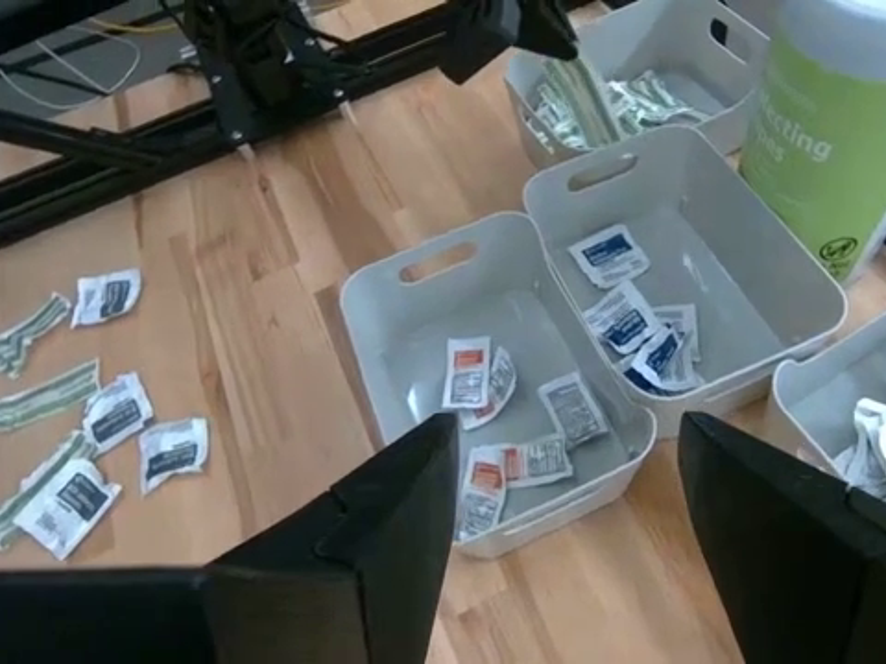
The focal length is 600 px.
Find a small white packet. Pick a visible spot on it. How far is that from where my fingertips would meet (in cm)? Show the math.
Where the fingertips would meet: at (579, 434), depth ≈ 10.9 cm
Small white packet: at (610, 257), depth ≈ 46.9 cm
Forward = object depth - fingertip depth = 46.9 - 10.9 = 36.0 cm
Right of the fingertips ≈ 5.9 cm
Down from the fingertips ≈ -7.8 cm
Straight-line distance = √(forward² + right² + down²) = √(36.0² + 5.9² + (-7.8)²) = 37.3 cm
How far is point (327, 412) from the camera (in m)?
0.43
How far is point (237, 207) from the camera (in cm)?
55.9
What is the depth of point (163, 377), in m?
0.47
